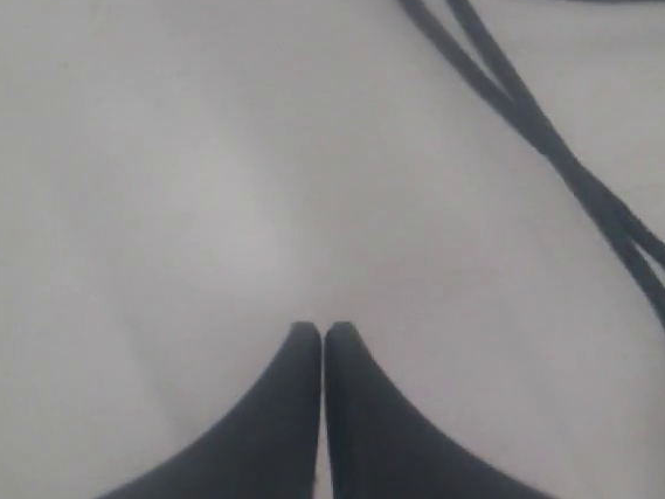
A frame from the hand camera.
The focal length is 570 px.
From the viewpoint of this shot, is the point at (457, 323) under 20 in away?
Yes.

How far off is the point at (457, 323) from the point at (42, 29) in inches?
8.1 in.

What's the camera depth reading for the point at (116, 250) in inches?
9.1 in.

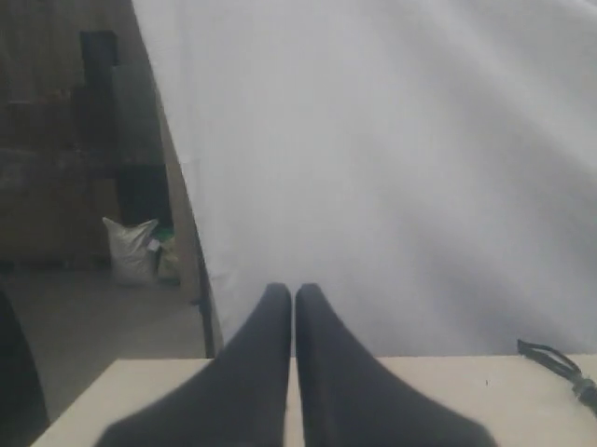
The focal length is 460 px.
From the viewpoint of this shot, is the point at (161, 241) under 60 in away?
No.

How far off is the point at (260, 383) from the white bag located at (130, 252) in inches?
134.1 in.

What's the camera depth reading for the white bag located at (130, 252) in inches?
128.1 in.

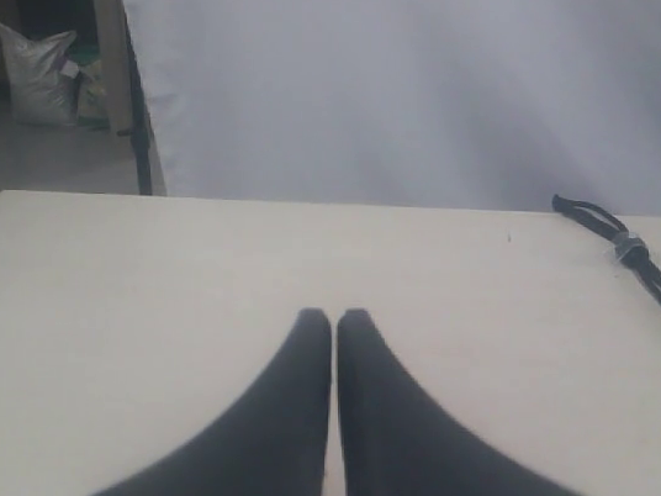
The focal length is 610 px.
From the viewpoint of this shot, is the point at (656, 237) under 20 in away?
No.

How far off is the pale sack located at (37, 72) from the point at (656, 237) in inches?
120.4 in.

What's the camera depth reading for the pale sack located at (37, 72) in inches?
117.8 in.

